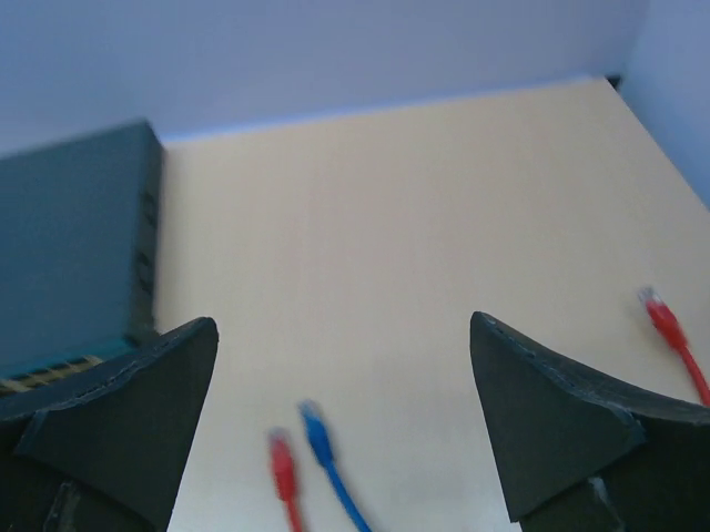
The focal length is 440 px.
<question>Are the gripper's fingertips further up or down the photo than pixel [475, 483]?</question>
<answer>up</answer>
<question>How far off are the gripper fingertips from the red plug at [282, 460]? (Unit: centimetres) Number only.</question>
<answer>16.3</answer>
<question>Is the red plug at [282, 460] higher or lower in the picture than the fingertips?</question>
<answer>lower</answer>
